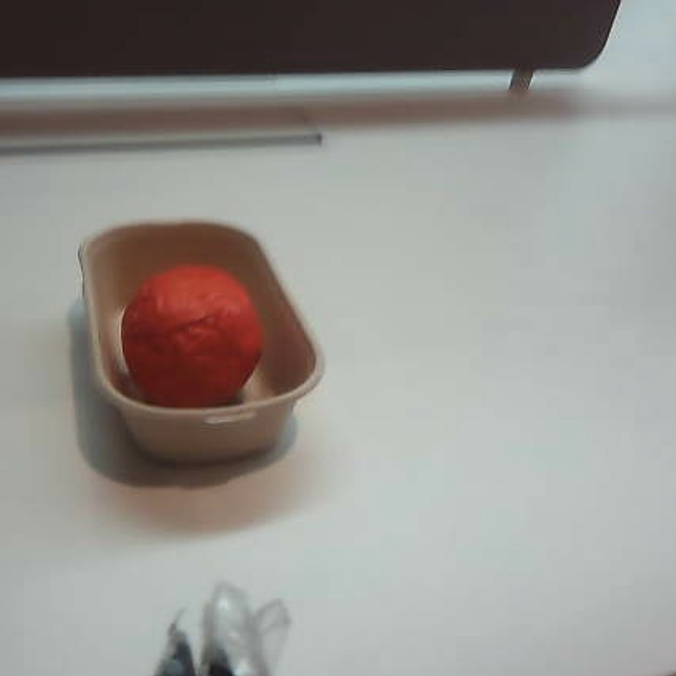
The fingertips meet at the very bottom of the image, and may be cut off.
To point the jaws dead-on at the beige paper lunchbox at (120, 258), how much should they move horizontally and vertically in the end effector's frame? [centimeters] Left 8.7 cm, then down 7.3 cm
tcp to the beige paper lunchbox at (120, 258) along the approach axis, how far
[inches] 14.7 in
